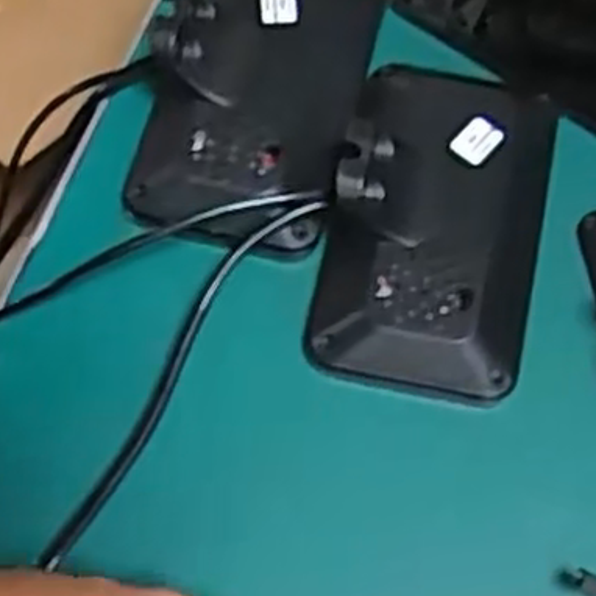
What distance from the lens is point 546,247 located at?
0.509 meters

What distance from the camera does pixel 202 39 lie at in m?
0.519

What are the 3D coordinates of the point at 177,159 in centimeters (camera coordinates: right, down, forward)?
(-5.4, -6.1, 51.2)

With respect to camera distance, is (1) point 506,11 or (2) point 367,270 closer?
(2) point 367,270

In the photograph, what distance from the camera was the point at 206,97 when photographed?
1.699 ft

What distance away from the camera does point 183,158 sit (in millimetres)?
511

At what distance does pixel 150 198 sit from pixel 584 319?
20.2 cm

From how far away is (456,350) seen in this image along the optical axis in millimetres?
476

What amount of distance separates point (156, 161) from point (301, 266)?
0.080m

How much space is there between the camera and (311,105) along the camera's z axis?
1.702 feet

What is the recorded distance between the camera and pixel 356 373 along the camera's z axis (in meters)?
0.487

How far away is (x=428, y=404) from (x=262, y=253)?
10.0cm

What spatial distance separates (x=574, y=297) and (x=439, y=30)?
15.2cm

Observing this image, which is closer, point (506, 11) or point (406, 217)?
point (406, 217)

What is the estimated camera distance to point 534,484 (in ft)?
1.548

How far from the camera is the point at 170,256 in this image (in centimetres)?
51.7

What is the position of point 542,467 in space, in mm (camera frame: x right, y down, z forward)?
(104, 72, 475)

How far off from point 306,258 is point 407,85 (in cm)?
9.9

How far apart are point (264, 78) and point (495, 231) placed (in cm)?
12.8

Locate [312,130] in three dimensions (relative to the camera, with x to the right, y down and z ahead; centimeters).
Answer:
(0.7, -7.5, 51.2)
